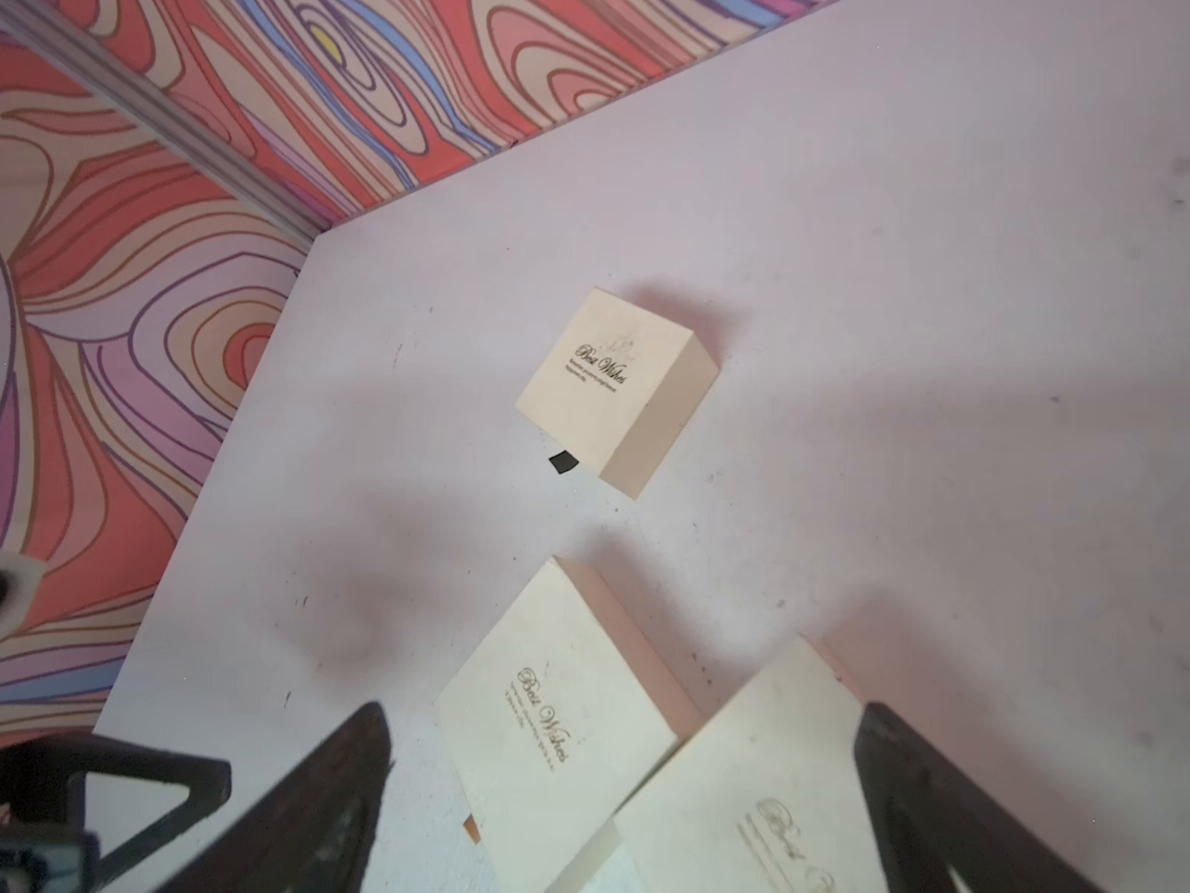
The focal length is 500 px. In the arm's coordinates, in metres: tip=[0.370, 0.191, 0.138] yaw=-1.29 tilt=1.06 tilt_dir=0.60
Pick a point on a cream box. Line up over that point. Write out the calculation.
Cream box: at (747, 818)
Where the gripper would land: (760, 739)
Error right in the picture ≈ -0.007 m
Error up in the picture ≈ -0.021 m
Picture right, in the arm's axes = (cos(yaw), sin(yaw)) = (cos(-1.29), sin(-1.29)) = (0.277, -0.961)
Picture up, in the arm's axes = (-sin(yaw), cos(yaw)) = (0.961, 0.277)
Move = error right × picture right + error up × picture up = -0.007 × (0.277, -0.961) + (-0.021) × (0.961, 0.277) = (-0.022, 0.001) m
Target = tip + move = (0.370, 0.191) + (-0.022, 0.001) = (0.348, 0.192) m
Length of the move = √((-0.022)² + 0.001²) = 0.022 m
Lined up before moving (within 0.02 m)? 0.022 ≥ 0.02, so no
